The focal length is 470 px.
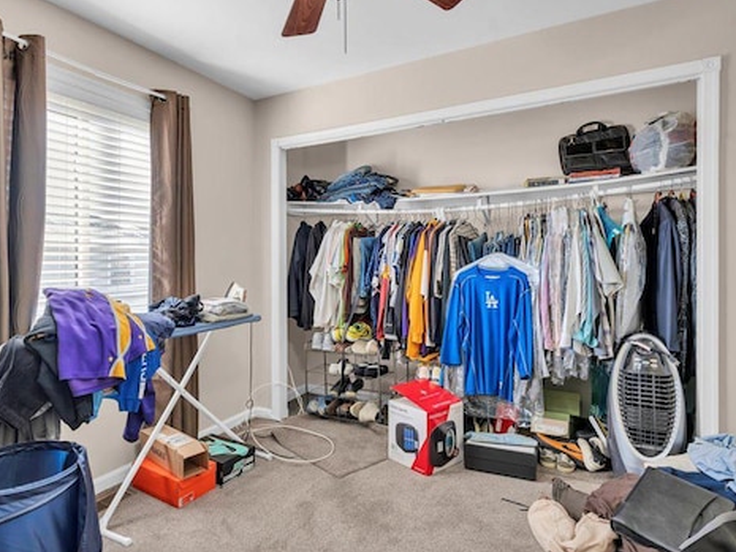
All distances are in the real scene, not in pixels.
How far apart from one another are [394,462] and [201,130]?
2.59 m

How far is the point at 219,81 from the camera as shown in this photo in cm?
334

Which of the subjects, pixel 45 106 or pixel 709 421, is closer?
pixel 45 106

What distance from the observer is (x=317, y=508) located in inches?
95.5

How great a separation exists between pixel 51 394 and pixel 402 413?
198cm

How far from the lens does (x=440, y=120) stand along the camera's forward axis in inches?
125

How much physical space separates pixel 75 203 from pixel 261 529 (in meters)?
1.94

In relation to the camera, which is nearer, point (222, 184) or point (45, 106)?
point (45, 106)

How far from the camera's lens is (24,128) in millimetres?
2006

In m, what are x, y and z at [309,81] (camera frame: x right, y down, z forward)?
(-0.45, -1.44, 3.45)

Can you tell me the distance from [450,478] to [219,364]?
5.75ft

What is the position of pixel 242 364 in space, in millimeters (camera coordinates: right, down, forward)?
(-998, 698, 3641)

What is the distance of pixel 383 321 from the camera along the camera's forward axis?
357cm

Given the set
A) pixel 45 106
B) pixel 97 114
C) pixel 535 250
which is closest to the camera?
pixel 45 106

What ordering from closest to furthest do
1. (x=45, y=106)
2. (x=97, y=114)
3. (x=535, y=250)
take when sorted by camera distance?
1. (x=45, y=106)
2. (x=97, y=114)
3. (x=535, y=250)

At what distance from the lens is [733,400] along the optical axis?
254 cm

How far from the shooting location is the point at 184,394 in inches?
94.7

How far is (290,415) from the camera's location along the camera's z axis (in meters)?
3.92

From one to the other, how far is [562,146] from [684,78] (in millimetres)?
875

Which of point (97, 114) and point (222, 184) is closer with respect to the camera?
point (97, 114)

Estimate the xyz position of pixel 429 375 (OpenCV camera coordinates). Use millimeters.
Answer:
(426, 719, 3474)

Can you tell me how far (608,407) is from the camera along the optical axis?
3016 millimetres

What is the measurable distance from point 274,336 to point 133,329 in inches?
77.7
